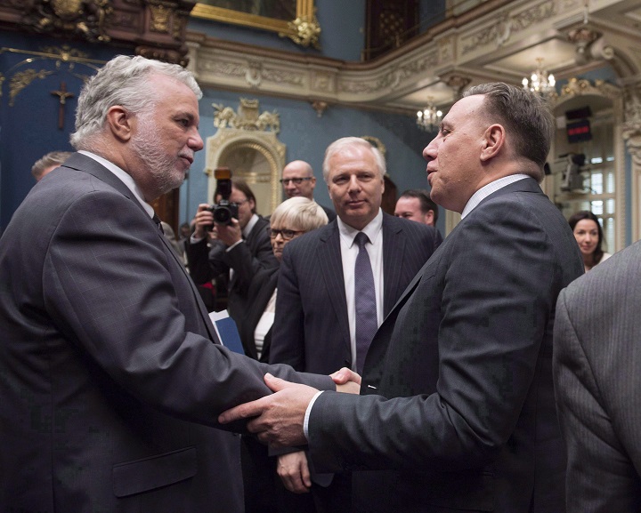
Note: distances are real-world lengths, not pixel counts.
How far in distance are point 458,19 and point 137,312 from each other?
9.21 m

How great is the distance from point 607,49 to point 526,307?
7.69 m

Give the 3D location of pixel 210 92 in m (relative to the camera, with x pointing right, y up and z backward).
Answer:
(-1.98, 2.95, -10.93)

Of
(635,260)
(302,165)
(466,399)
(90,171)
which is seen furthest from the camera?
(302,165)

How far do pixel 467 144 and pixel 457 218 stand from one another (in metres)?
10.6

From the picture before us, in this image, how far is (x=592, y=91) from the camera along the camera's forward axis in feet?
29.5

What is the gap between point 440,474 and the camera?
1296 millimetres

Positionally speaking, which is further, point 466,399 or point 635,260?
point 466,399

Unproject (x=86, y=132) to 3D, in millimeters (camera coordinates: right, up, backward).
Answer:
(-603, 322, -1568)

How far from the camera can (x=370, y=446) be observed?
49.3 inches

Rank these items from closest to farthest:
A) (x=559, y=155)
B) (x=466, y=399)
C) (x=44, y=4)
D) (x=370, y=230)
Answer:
(x=466, y=399)
(x=370, y=230)
(x=44, y=4)
(x=559, y=155)

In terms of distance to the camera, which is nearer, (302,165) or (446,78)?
(302,165)

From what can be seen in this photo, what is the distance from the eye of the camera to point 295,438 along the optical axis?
1401mm

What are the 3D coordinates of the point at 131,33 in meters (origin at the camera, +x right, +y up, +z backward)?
(-1.95, 2.31, -6.28)

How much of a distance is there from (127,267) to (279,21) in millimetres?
11111

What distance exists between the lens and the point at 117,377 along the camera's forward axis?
4.21 feet

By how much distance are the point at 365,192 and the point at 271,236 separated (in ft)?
2.44

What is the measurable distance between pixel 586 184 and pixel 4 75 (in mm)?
8418

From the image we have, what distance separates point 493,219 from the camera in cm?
124

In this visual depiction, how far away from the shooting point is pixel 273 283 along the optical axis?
2910 mm

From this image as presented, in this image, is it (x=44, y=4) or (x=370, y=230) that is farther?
(x=44, y=4)

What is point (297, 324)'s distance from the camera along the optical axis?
2383 mm

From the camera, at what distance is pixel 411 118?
1273 cm
